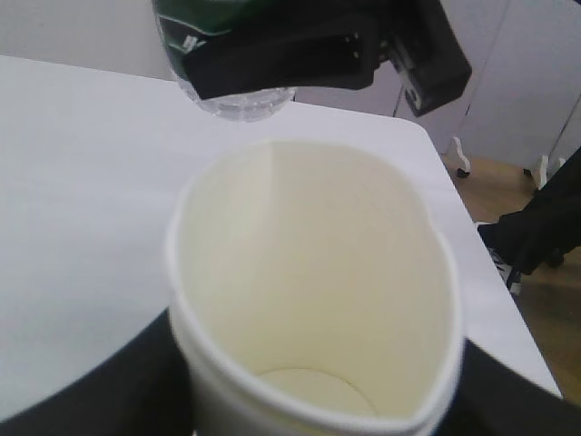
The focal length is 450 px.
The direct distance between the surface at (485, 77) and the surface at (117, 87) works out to 67.9 inches.
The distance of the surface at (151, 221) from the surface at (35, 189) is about 3.4 inches.
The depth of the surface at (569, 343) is 49.4 inches.
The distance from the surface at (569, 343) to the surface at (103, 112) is 53.1 inches.
